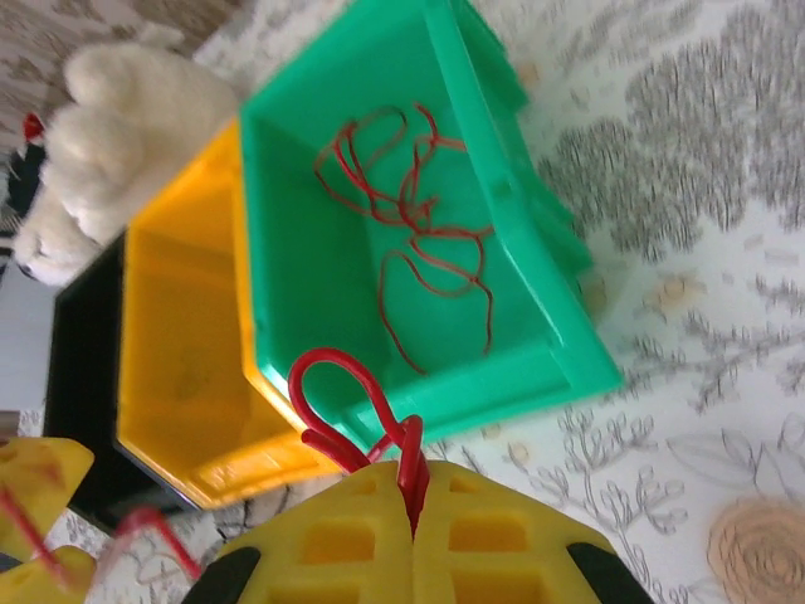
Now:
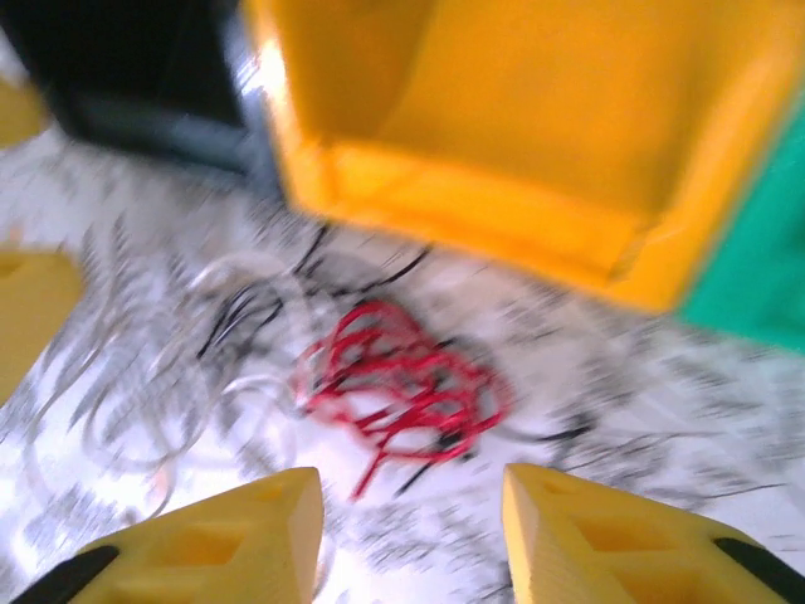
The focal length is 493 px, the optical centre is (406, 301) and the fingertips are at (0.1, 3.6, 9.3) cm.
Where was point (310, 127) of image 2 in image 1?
[179, 473]
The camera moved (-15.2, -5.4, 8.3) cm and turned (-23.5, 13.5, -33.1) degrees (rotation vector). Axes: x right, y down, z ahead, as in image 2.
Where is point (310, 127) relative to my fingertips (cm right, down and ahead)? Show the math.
Same point in image 1: (179, 473)
Lens distortion: small
With the camera's turn undone = (179, 473) rotated by (23.5, -13.5, 33.1) degrees = (14, 73)
Parallax in x = 14 − 310 = -296 px
Pixels from centre = 14 − 406 = -392 px
Depth = (focal length × move right − pixels from centre × move ahead) / parallax = (493 × (-15.2) − (-392) × 8.3) / (-296) = (-7493.6 − (-3253.6)) / (-296) = -4240 / (-296) = 14.3 cm
Right of the camera = (x − centre x) × depth / focal length = (310 − 406) × 14.3 / 493 = -2.8 cm
Down from the camera = (y − centre y) × depth / focal length = (127 − 301) × 14.3 / 493 = -5.0 cm
From the fingertips = (right, down, depth) − fingertips = (-2.8, -5.0, 14.3) − (0.1, 3.6, 9.3) = (-2.9, -8.6, 5.0) cm
Between the fingers? no
